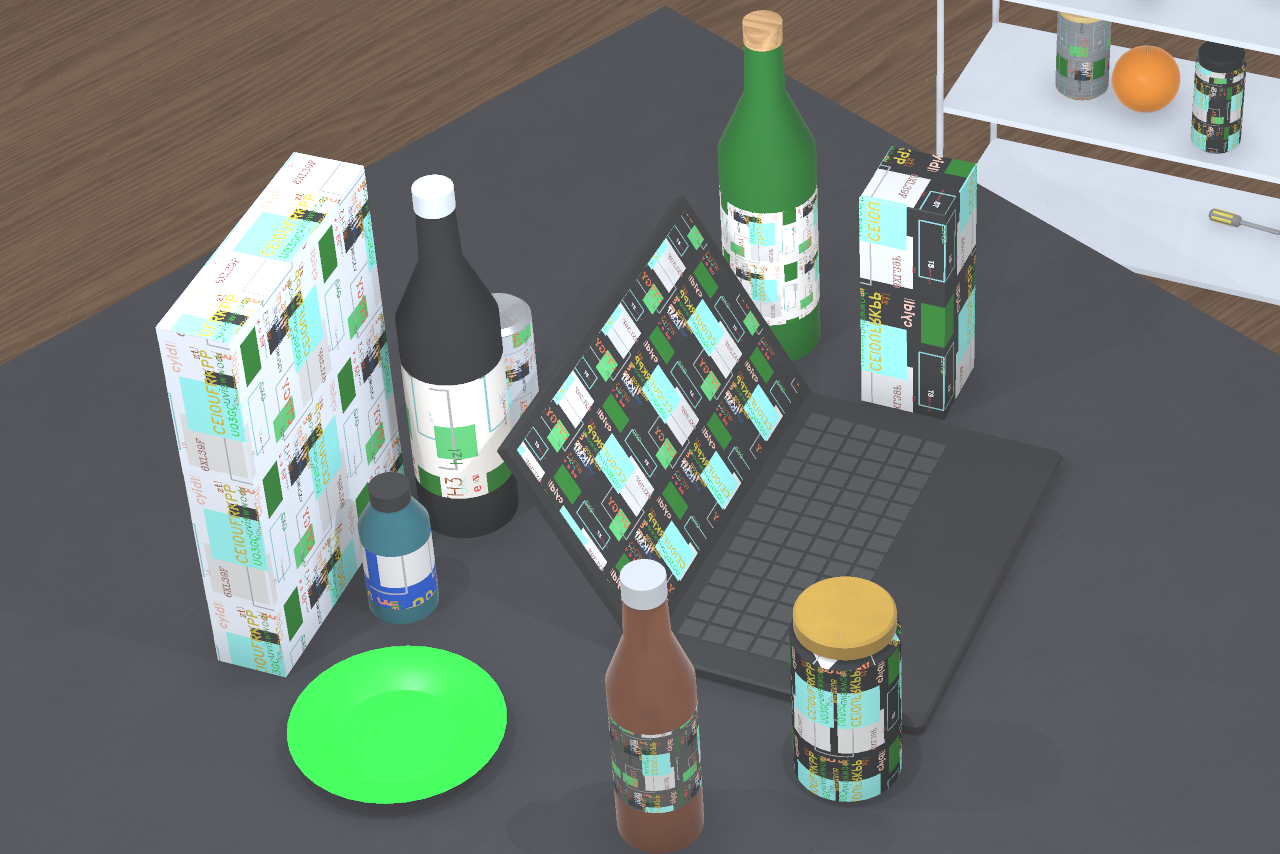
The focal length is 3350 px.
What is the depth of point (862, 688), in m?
2.233
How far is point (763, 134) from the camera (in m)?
2.546
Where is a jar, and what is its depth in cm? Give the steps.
Location: (846, 689)
Opposite edges: (845, 577), (845, 801)
Span in pixels = 801 − 577 = 224 px
True span ≈ 16.1 cm
Distance = focal length × true span ÷ span in pixels = 3350 × 16.1 ÷ 224 = 240.8 cm
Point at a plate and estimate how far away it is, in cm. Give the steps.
Location: (396, 724)
Opposite edges: (287, 725), (505, 725)
Span in pixels = 505 − 287 = 218 px
True span ≈ 15.5 cm
Distance = focal length × true span ÷ span in pixels = 3350 × 15.5 ÷ 218 = 238.2 cm
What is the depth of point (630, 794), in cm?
225.3
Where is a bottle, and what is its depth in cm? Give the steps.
Location: (397, 552)
Opposite edges: (361, 553), (432, 542)
Span in pixels = √((432 − 361)² + (553 − 542)²) = 72 px
True span ≈ 5.2 cm
Distance = focal length × true span ÷ span in pixels = 3350 × 5.2 ÷ 72 = 241.9 cm
